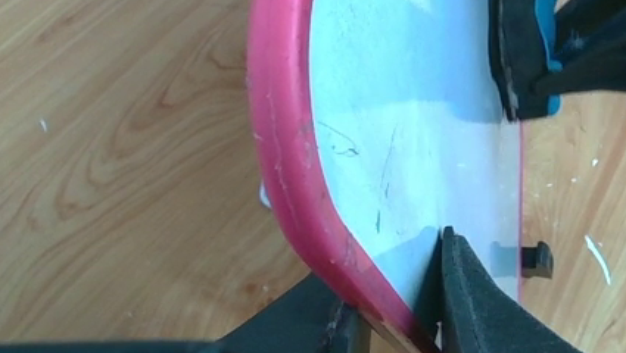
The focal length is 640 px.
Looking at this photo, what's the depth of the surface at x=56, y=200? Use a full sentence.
The surface at x=56, y=200 is at a depth of 316 mm.

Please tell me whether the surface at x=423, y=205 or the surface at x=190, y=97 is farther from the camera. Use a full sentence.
In terms of distance to the camera, between the surface at x=423, y=205 and the surface at x=190, y=97 the larger belongs to the surface at x=190, y=97.

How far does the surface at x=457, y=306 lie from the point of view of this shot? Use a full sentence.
The surface at x=457, y=306 sits 95 mm from the camera.

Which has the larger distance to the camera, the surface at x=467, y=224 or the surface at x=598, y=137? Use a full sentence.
Between the surface at x=467, y=224 and the surface at x=598, y=137, the more distant from the lens is the surface at x=598, y=137.

